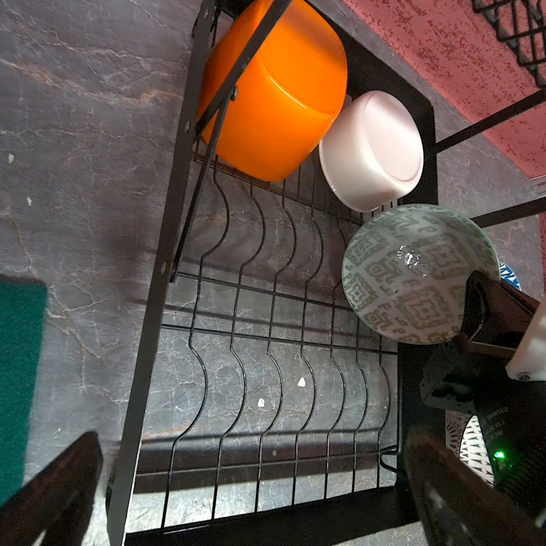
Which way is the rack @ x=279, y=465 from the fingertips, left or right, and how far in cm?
Right: 2.6 centimetres.
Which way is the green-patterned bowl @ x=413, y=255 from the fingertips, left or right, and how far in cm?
Right: 15.5 centimetres.
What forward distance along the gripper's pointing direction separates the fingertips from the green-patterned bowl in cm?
20.3 centimetres.
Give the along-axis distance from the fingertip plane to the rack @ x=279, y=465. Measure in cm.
11.2 centimetres.
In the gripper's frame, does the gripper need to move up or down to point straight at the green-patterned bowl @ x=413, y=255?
Down.
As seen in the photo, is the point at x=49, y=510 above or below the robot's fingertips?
Below.
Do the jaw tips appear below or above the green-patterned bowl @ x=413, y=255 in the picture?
Below.
